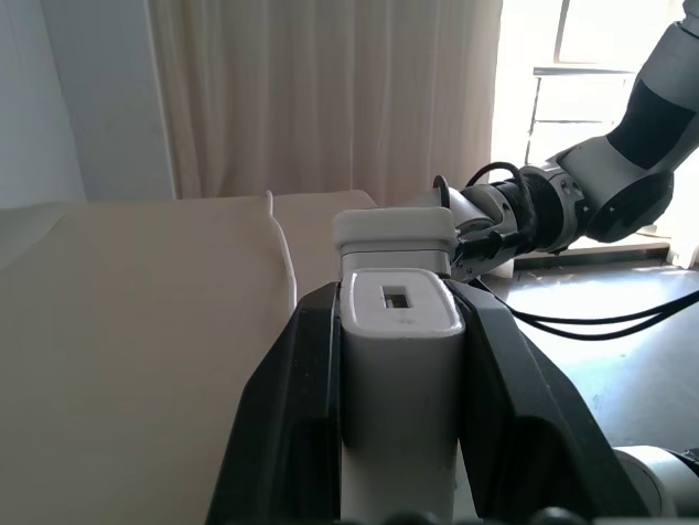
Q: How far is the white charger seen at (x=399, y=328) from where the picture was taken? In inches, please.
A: 2.9
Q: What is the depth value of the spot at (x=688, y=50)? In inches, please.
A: 10.0
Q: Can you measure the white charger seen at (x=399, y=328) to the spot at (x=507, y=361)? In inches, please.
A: 0.7
